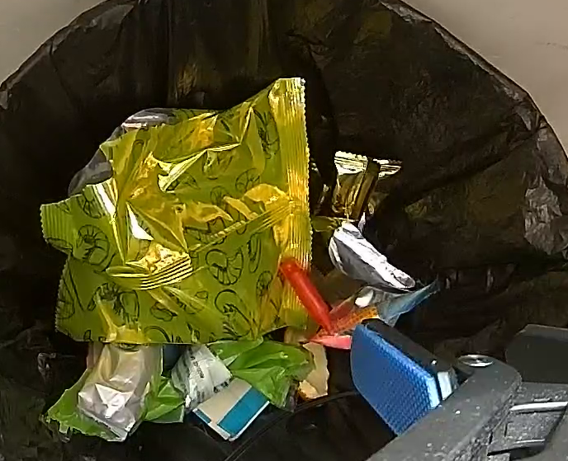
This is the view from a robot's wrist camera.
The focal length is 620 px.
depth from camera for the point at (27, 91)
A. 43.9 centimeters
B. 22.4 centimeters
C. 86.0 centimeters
B.
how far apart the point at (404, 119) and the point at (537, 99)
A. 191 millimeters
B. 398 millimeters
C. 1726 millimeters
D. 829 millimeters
A.
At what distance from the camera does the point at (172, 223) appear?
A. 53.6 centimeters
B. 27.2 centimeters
B.
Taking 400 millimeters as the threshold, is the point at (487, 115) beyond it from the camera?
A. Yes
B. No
B.
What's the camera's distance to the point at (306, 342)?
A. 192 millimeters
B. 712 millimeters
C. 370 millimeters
C.
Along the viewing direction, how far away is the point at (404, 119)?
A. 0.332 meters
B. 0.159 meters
A.
